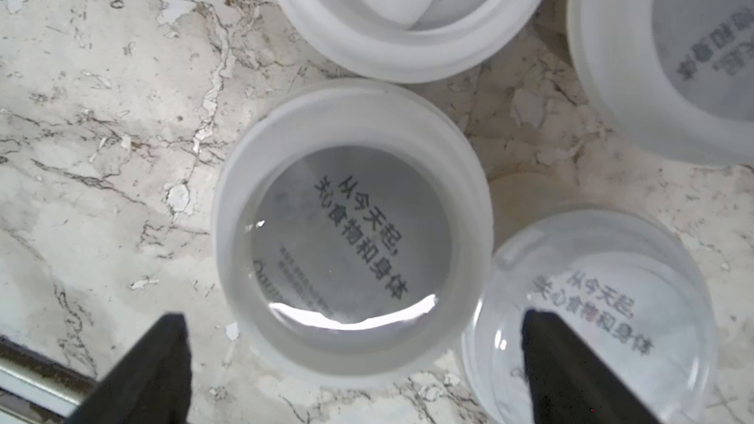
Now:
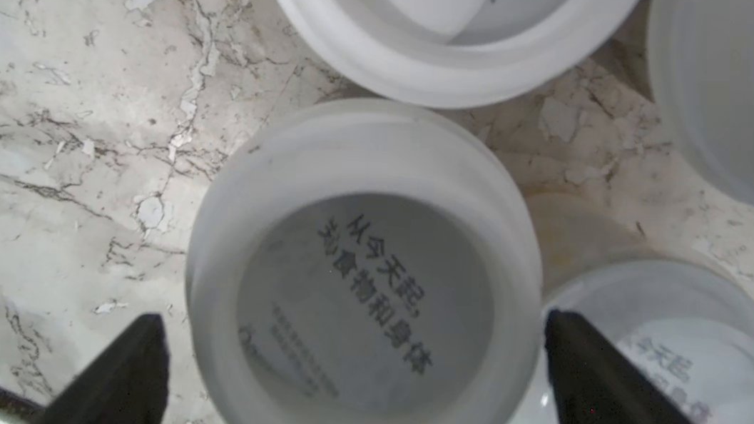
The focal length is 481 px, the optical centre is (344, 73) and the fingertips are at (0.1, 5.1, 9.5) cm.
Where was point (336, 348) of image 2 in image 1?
[330, 275]
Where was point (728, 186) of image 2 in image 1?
[638, 140]
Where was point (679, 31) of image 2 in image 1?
[586, 17]
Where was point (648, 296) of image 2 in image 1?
[590, 240]
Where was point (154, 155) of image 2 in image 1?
[181, 148]
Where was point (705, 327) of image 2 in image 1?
[636, 262]
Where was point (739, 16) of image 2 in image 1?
[624, 2]
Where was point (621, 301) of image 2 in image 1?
[567, 245]
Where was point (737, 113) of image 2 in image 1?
[630, 77]
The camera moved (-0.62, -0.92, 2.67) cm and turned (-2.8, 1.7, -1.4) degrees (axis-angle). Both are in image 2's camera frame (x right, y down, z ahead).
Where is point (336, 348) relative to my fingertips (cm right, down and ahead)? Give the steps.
In image 1: (330, 275)
Lens distortion: small
Corrected for the turn = (330, 275) rotated by (2.8, -1.7, 1.4) degrees = (312, 248)
Parallax in y = 248 − 348 = -100 px
Pixels from centre = 248 − 73 = 175 px
Depth = (focal length × move down − pixels from centre × move ahead) / parallax = (481 × (-0.92) − 175 × 2.67) / (-100) = (-442.52 − 467.25) / (-100) = -909.77 / (-100) = 9.1 cm
Right of the camera ≈ -0.2 cm
Down from the camera ≈ 4.9 cm
Offset = (right, down, depth) − fingertips = (-0.2, 4.9, 9.1) − (0.1, 5.1, 9.5) = (-0.3, -0.2, -0.4) cm
Between the fingers? yes
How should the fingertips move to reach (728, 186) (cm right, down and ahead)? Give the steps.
In image 1: (638, 140)
Lens distortion: small
Corrected for the turn = (638, 140) rotated by (2.8, -1.7, 1.4) degrees = (616, 122)
Parallax in x = 616 − 728 = -112 px
Pixels from centre = 616 − 344 = 272 px
Depth = (focal length × move right − pixels from centre × move ahead) / parallax = (481 × (-0.62) − 272 × 2.67) / (-112) = (-298.22 − 726.24) / (-112) = -1024.46 / (-112) = 9.1 cm
Right of the camera = (x − centre x) × depth / focal length = (728 − 344) × 9.1 / 481 = 7.3 cm
Down from the camera = (y − centre y) × depth / focal length = (186 − 73) × 9.1 / 481 = 2.1 cm
Offset = (right, down, depth) − fingertips = (7.3, 2.1, 9.1) − (0.1, 5.1, 9.5) = (7.2, -3.0, -0.4) cm
Between the fingers? no
